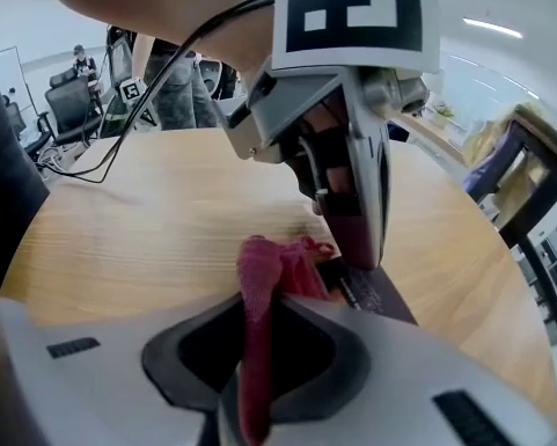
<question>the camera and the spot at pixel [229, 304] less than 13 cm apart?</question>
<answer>Yes.</answer>
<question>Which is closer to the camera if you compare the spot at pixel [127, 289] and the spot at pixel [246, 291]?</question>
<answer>The spot at pixel [246, 291].</answer>
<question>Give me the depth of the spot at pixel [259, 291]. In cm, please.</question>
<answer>8.1 cm.</answer>
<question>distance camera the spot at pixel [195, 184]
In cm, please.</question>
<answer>19.1 cm.</answer>
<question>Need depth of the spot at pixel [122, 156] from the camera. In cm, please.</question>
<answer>20.5 cm.</answer>
